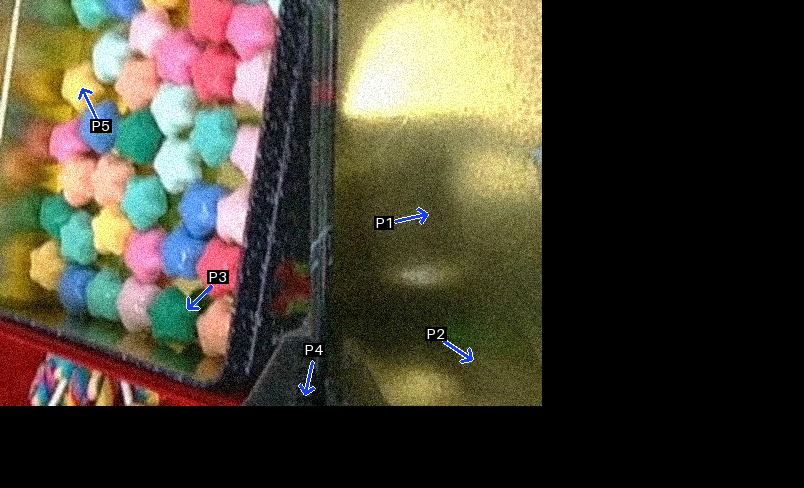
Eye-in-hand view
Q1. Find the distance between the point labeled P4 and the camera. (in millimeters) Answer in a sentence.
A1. The point labeled P4 lies at roughly 111 millimetres from the camera.

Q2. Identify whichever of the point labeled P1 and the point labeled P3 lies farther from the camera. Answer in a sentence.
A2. Checking the point labeled P1 against the point labeled P3, the farther from the camera turns out to be the point labeled P3.

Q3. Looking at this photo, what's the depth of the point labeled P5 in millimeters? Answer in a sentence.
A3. Looking through the camera, the point labeled P5 is about 377 millimetres away.

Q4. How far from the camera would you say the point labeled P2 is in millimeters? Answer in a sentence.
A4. The distance from the camera to the point labeled P2 comes out to 175 millimetres.

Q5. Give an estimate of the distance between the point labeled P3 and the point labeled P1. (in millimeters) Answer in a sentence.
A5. The direct distance between the point labeled P3 and the point labeled P1 works out to 163 millimetres.

